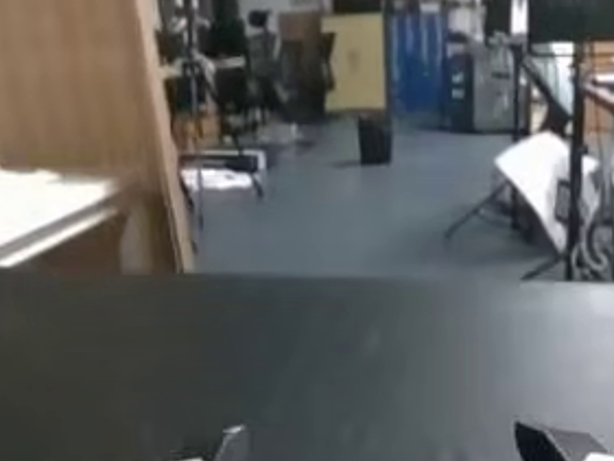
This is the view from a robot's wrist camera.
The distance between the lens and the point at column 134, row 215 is 1363 mm.
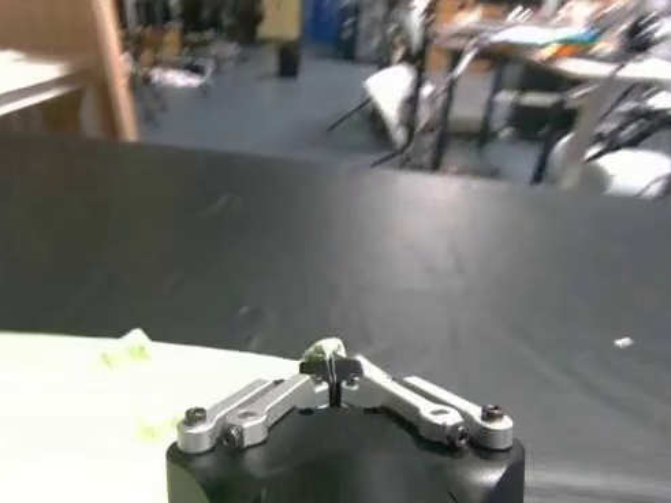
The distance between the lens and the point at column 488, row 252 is 381 mm.
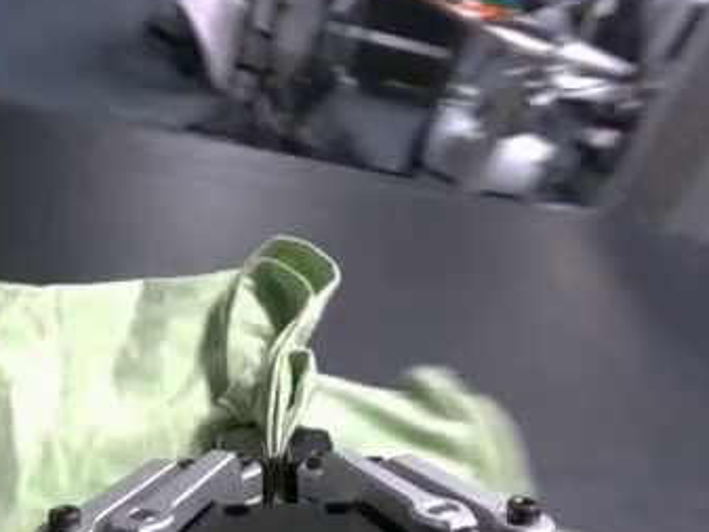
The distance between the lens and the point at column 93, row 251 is 416 mm.
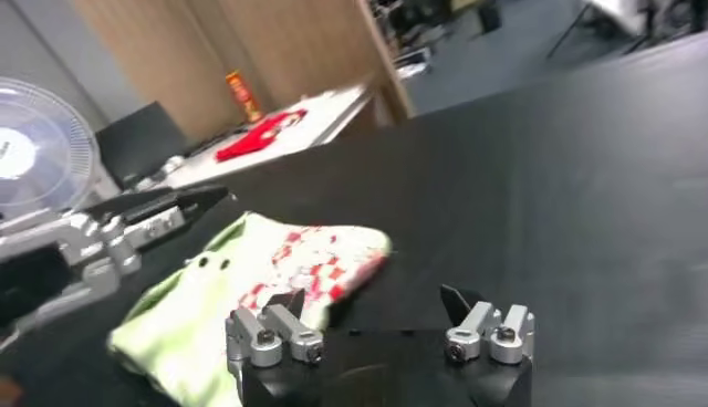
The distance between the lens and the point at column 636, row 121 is 393 mm.
